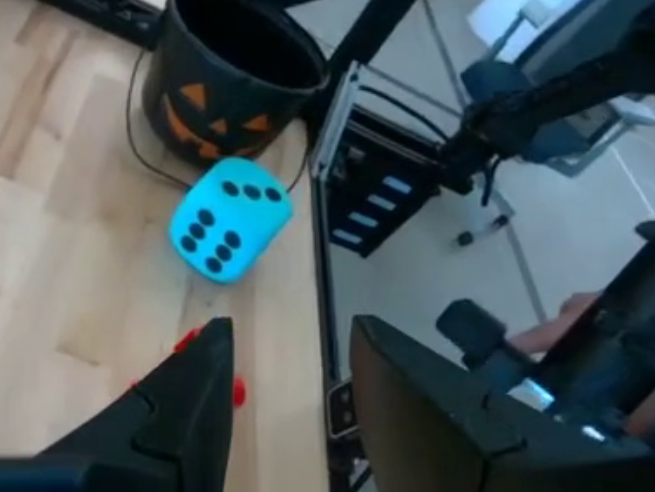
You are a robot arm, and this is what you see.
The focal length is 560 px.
**Question:** Is the surface at (565, 444) located more distant from the camera compared to the surface at (581, 131)? (yes/no)
**Answer:** No

**Question:** If I'm looking through this camera, how far away is the surface at (75, 80), in meters? Use a full sentence.
**Answer:** Seen from the camera, the surface at (75, 80) lies at a depth of 0.559m.

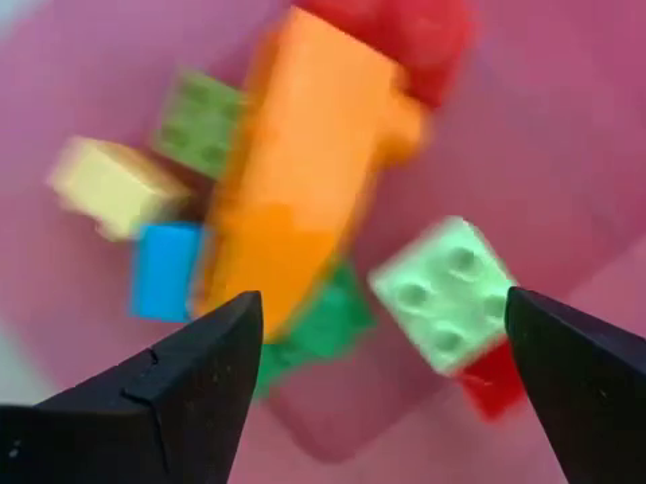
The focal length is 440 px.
**Question:** Is the surface at (65, 113) located more distant from the camera compared to the surface at (90, 391)? (yes/no)
**Answer:** Yes

**Question:** If I'm looking through this camera, how far away is the surface at (269, 300), in meters? Use a full sentence.
**Answer:** Seen from the camera, the surface at (269, 300) lies at a depth of 0.128m.

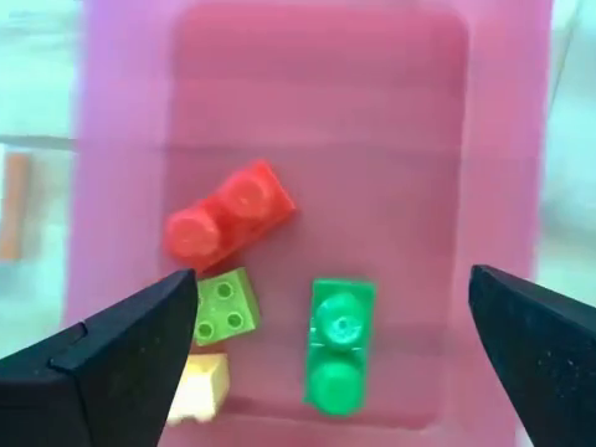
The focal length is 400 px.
**Question:** Is the surface at (37, 417) located more distant from the camera compared to the surface at (250, 94)? (yes/no)
**Answer:** No

**Question:** If I'm looking through this camera, how far away is the surface at (402, 36), in meters? Use a full sentence.
**Answer:** Seen from the camera, the surface at (402, 36) lies at a depth of 0.222m.

